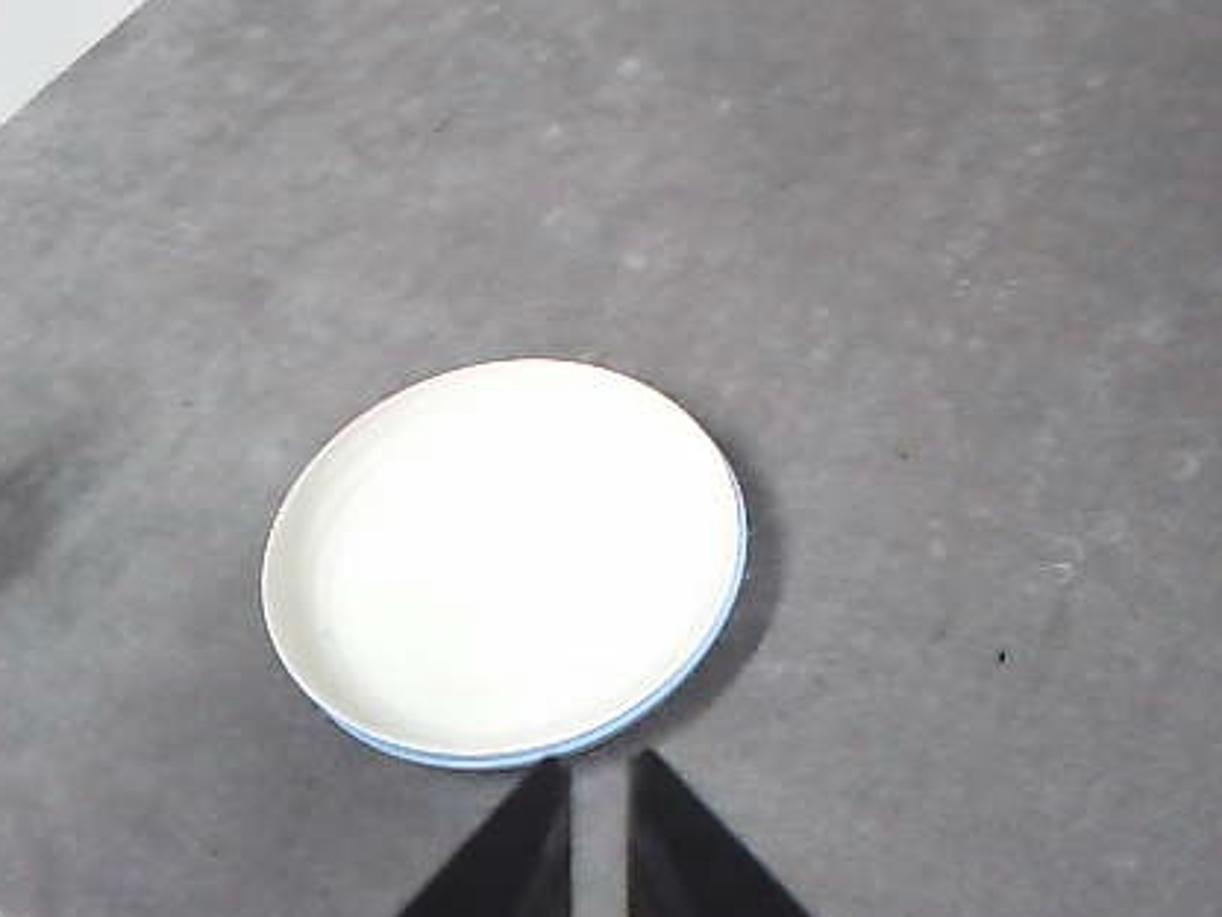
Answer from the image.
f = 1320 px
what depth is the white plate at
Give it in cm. 57.1 cm
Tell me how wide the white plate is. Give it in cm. 19.9 cm
